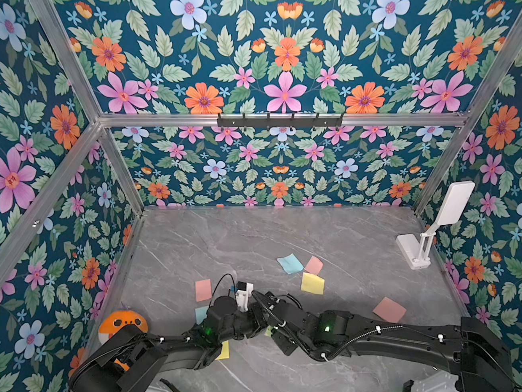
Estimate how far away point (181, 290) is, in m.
0.992
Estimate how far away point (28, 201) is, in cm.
70.4
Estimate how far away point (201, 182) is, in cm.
116.7
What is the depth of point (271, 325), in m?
0.602
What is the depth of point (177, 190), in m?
1.192
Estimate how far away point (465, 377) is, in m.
0.417
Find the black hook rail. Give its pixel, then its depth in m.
(244, 121), 0.936 m
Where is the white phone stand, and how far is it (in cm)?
(457, 194), 81.6 cm
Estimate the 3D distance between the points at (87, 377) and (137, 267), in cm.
65.0
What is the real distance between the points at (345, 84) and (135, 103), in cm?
64.7
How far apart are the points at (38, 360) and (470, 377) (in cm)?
92.2
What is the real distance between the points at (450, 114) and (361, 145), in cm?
28.4
